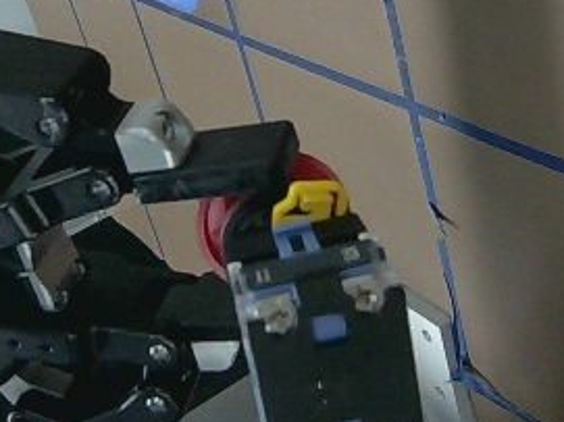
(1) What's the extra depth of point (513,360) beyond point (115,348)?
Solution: 0.458 m.
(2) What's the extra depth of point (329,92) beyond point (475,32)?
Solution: 0.195 m.
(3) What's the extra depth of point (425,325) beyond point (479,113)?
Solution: 0.193 m.
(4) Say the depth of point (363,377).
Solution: 0.237 m.
